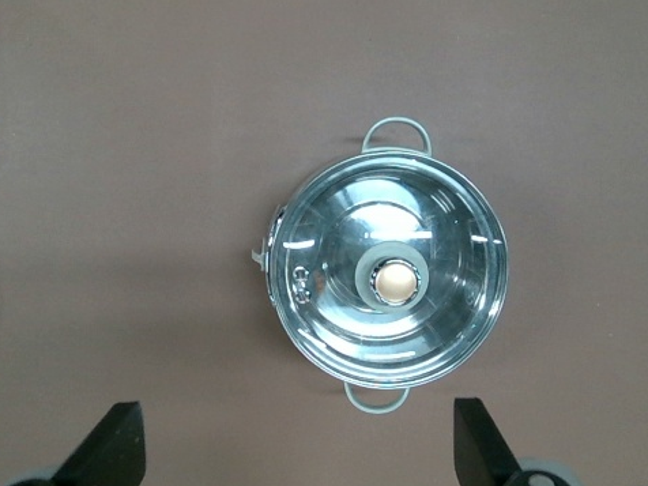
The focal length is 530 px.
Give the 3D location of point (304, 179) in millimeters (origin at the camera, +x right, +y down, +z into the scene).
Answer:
(-24, -80, 650)

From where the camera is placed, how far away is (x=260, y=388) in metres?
0.681

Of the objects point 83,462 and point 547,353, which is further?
point 547,353

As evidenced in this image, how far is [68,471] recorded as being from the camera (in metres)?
0.118

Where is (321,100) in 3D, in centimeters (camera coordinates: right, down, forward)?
(-0.2, -17.5, 63.8)

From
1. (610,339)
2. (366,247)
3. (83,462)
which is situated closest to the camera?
(83,462)

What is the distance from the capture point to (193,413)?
68.5cm

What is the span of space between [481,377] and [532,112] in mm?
341

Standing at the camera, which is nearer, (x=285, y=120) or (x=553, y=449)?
(x=285, y=120)

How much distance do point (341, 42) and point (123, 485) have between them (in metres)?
0.583

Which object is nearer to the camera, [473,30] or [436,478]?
[473,30]

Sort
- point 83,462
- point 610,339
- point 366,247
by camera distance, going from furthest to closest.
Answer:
point 610,339 → point 366,247 → point 83,462

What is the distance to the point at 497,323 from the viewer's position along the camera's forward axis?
0.669 meters

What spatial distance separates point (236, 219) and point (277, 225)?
0.112 m

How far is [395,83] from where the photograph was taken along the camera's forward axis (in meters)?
0.635

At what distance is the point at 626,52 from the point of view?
2.064ft

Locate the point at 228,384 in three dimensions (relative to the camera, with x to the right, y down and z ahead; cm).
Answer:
(-12.2, 17.9, 68.0)

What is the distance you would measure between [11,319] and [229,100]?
0.389 metres

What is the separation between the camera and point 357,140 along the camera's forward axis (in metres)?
0.644

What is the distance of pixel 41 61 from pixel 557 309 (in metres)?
0.711

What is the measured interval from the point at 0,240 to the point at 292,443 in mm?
446

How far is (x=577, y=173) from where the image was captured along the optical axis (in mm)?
647

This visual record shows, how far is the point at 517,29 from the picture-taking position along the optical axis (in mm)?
627
